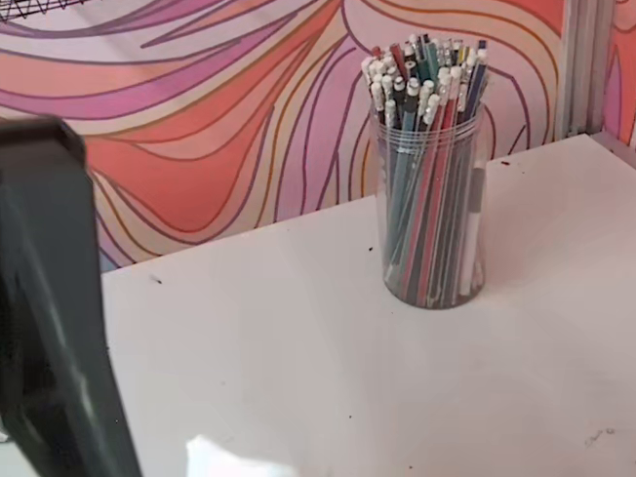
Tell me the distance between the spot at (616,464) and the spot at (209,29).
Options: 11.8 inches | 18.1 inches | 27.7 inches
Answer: 18.1 inches
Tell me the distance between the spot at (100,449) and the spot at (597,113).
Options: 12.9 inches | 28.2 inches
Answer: 28.2 inches
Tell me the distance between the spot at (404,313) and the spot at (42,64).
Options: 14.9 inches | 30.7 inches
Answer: 14.9 inches
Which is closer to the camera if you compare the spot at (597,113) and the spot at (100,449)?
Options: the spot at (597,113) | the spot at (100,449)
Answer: the spot at (100,449)
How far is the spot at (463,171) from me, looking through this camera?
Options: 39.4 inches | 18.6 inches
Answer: 18.6 inches
